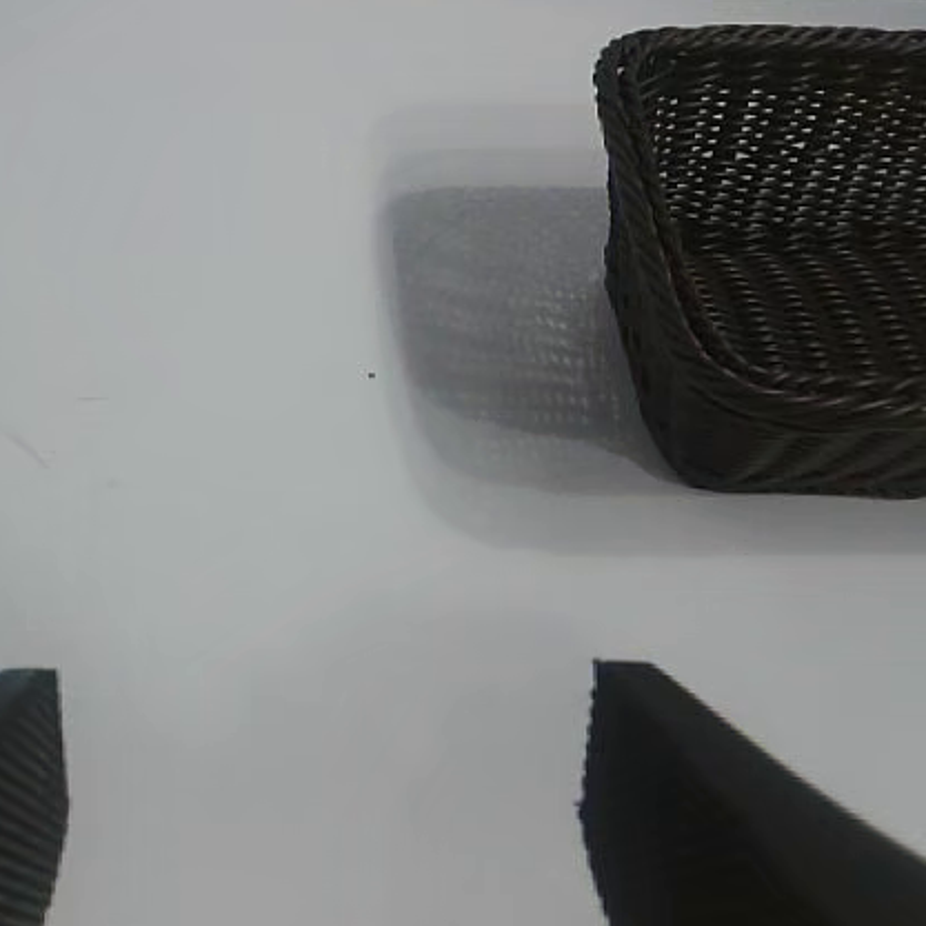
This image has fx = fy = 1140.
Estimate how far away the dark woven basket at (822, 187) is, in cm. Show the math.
Real span ~ 18.6 cm
Edge pixels: (813, 29), (813, 491)
Apparent span = 491 - 29 = 462 px
Distance = focal length * real span / apparent span = 1140 * 18.6 / 462 = 45.9 cm
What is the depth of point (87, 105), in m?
0.570
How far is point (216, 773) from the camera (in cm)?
36.4
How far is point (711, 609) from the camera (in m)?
0.414
